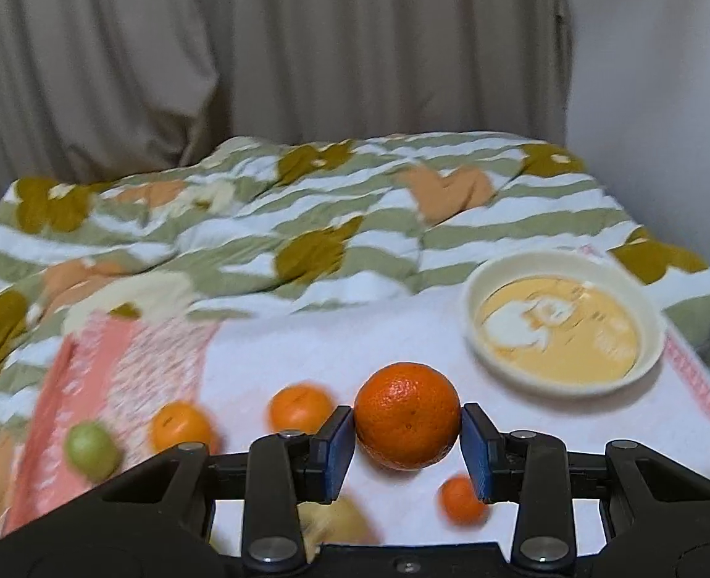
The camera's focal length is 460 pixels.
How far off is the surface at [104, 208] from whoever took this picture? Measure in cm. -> 100.6 cm
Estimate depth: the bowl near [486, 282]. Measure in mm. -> 454 mm
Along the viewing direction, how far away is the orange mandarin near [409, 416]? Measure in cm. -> 13.7 cm
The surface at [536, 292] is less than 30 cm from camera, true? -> No
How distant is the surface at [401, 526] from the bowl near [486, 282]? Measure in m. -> 0.258 m
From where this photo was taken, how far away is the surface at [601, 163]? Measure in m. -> 1.191 m
